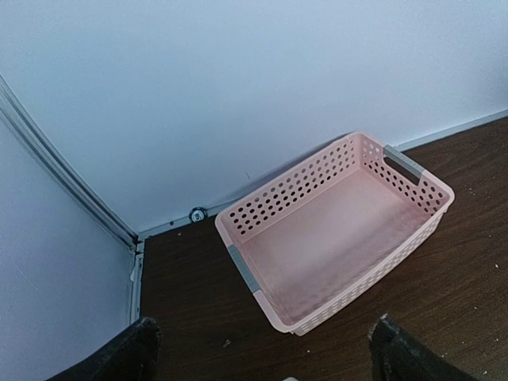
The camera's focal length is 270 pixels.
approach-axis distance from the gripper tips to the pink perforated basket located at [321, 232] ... 300 mm
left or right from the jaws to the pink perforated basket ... right
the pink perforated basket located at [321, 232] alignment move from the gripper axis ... right 95 mm / down 137 mm
